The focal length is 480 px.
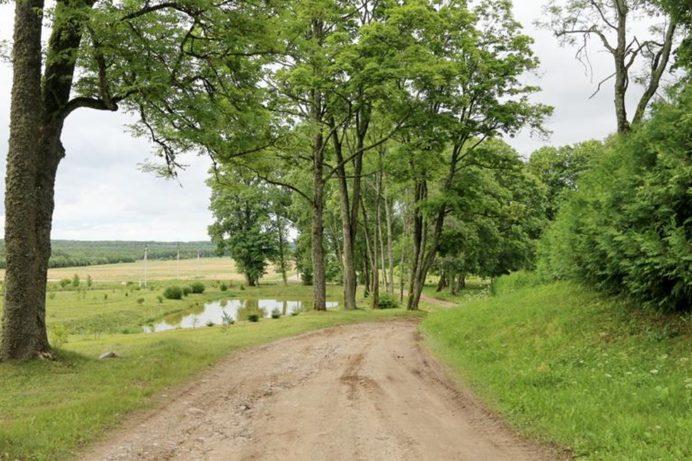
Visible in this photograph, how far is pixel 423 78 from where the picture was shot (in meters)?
19.0

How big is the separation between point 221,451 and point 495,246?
104 ft

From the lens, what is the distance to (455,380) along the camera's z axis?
8.66 meters

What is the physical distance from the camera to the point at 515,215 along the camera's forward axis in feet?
109

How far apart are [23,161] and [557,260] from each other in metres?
11.3

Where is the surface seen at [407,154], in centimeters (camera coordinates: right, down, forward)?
(283, -351, 2203)

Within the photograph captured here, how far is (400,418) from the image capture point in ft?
20.6

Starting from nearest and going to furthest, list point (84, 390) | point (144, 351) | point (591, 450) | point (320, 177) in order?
point (591, 450) → point (84, 390) → point (144, 351) → point (320, 177)

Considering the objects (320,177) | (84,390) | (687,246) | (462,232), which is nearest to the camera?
(687,246)

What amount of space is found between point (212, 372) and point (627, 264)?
804 cm

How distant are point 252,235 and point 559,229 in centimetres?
4652

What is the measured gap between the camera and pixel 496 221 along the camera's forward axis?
35531mm

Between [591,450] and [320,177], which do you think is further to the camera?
[320,177]

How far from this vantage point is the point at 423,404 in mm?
7043

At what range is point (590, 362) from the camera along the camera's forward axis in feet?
24.4

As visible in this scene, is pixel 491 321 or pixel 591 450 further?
pixel 491 321

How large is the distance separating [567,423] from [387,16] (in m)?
18.1

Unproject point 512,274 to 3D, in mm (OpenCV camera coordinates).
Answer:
(8411, 2226, 24125)

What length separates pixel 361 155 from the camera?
972 inches

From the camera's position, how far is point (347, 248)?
23.2m

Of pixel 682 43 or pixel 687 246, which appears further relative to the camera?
pixel 682 43

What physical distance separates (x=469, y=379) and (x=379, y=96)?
1329 cm

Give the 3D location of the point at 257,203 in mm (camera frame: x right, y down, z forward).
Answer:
(-10442, -3186, 56156)
